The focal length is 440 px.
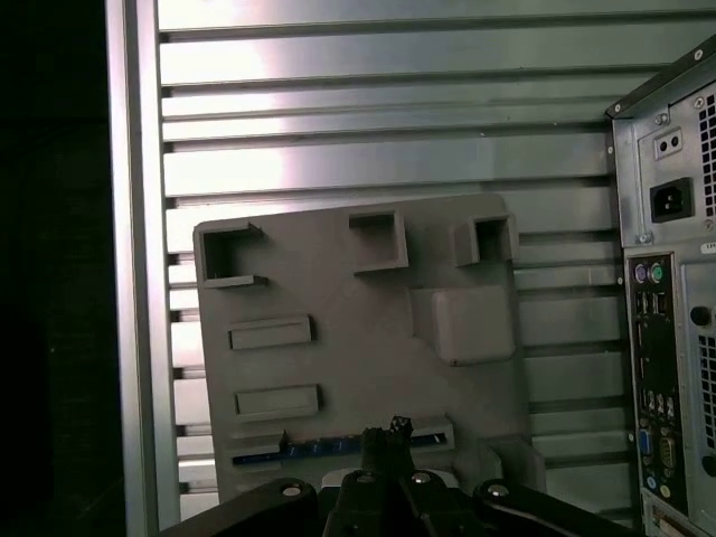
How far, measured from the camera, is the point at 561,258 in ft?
1.033

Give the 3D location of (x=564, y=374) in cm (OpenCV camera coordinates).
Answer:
(14.6, 7.2, 31.2)

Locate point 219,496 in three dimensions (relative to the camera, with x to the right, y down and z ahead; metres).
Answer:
(-0.093, 0.150, 0.296)

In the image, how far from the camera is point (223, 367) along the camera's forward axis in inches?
11.73

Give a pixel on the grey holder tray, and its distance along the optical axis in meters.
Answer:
[358, 303], 0.303 meters

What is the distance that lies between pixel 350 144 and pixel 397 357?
153 mm

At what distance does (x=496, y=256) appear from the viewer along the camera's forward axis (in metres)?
0.294

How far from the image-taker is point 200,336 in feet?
1.003

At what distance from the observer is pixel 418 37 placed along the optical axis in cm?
31.7

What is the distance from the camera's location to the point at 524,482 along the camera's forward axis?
279 mm

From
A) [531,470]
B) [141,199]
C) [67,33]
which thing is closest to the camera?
[531,470]

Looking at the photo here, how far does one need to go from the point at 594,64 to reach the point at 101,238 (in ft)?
3.752

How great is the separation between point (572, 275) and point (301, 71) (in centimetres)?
24.2

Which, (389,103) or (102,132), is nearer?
(389,103)

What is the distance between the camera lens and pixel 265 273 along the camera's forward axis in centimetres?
30.3

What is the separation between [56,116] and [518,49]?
3.927ft

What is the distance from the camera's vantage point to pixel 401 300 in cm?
30.4

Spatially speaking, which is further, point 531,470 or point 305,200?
point 305,200
